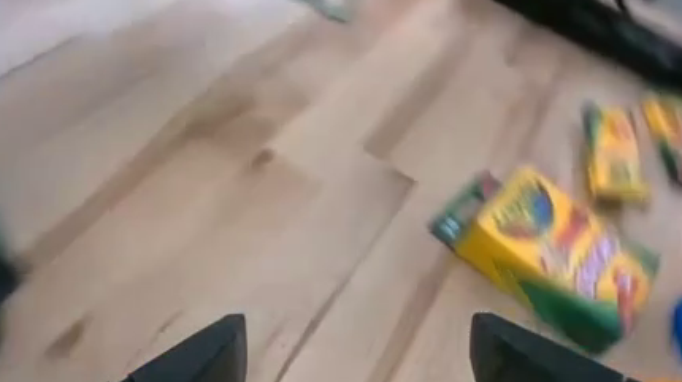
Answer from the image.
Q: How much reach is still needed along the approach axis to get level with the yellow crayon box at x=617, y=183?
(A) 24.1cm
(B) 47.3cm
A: (A)
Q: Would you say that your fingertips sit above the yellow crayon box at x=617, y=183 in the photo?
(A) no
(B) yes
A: (A)
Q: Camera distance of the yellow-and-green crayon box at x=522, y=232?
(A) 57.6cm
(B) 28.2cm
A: (B)
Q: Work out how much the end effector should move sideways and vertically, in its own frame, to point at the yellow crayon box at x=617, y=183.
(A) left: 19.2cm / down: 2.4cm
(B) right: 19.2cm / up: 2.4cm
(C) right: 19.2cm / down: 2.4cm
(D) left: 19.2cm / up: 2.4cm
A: (C)
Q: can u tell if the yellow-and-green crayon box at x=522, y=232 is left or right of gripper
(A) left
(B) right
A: (B)
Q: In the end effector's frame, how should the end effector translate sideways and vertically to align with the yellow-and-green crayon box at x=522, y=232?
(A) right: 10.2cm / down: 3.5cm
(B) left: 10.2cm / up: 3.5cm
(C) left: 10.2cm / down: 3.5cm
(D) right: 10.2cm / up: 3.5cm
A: (A)
